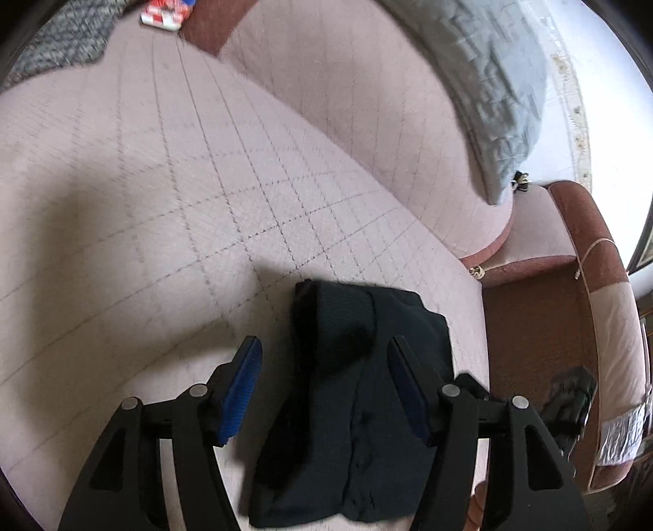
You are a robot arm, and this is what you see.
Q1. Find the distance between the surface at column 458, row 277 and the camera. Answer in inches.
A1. 18.8 inches.

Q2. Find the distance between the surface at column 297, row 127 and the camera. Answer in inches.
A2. 9.9 inches.

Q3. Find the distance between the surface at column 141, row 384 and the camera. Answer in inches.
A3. 3.6 inches.

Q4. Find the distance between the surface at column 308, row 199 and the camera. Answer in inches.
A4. 8.6 inches.

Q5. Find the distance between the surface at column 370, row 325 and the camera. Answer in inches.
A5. 5.8 inches.

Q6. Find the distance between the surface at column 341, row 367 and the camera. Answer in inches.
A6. 4.9 inches.

